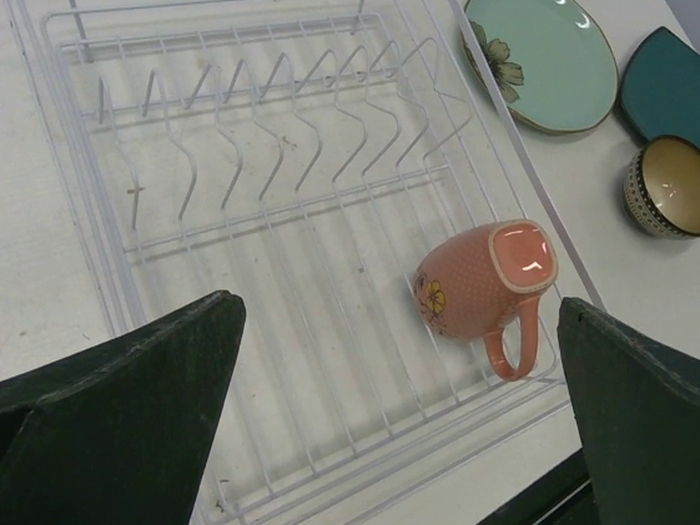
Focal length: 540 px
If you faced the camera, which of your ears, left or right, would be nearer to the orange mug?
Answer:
left
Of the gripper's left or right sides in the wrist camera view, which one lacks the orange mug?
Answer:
left
